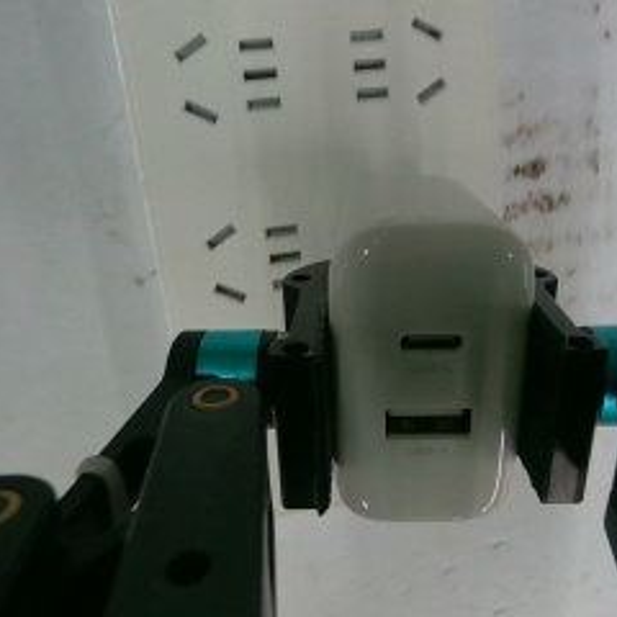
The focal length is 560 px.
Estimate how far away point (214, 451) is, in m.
0.064
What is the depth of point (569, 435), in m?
0.084
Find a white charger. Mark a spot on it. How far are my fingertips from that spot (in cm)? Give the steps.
Where the fingertips would meet: pixel (403, 340), depth ≈ 11.2 cm
White charger: pixel (433, 263), depth ≈ 8.4 cm
Ahead = object depth − fingertip depth = 8.4 − 11.2 = -2.8 cm
Right of the fingertips ≈ 0.2 cm
Down from the fingertips ≈ -1.3 cm
Distance = √(ahead² + right² + down²) = √((-2.8)² + 0.2² + (-1.3)²) = 3.1 cm
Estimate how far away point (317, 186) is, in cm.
13.3
